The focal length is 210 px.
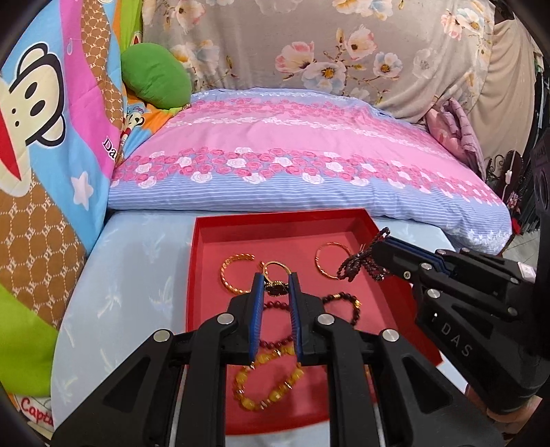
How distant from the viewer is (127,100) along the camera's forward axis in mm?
474

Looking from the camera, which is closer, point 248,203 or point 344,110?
point 248,203

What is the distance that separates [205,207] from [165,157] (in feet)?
0.582

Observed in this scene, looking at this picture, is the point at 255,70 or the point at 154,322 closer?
the point at 154,322

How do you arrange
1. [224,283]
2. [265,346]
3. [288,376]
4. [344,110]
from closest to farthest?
[288,376], [265,346], [224,283], [344,110]

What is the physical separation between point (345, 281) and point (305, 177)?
198 millimetres

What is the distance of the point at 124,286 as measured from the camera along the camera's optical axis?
0.221 m

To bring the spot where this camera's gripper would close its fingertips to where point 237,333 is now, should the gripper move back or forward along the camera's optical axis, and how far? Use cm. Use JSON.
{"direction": "back", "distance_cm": 5.6}

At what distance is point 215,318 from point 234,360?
0.020 m

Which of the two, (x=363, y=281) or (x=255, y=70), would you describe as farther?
(x=255, y=70)

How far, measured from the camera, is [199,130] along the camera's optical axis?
0.493m

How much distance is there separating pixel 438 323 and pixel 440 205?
432mm

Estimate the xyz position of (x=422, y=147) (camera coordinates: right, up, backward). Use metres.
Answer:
(0.594, 0.306, -0.660)

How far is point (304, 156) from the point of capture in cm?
42.7

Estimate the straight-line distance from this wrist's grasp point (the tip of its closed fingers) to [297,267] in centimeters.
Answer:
14.5

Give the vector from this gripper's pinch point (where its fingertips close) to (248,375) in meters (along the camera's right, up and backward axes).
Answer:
(-0.026, -0.117, -0.039)

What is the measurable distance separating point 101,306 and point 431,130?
1407mm

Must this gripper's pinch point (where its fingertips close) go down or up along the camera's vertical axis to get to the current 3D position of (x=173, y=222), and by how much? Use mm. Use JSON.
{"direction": "up", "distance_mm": 36}

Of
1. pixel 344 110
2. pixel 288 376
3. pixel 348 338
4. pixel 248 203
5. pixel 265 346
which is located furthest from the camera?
pixel 344 110

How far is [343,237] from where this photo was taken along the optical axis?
1.031 ft

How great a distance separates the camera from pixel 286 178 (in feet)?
1.181

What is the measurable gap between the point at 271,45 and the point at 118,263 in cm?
98.1

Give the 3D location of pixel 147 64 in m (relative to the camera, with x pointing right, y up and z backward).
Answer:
(-0.420, 0.526, -0.452)

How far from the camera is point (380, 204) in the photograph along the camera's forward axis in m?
0.336

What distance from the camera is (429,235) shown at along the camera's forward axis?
1.093 ft

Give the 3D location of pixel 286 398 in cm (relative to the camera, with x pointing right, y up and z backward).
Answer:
(1.1, -17.1, -15.4)

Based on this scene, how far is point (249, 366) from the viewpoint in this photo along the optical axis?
17.3 centimetres
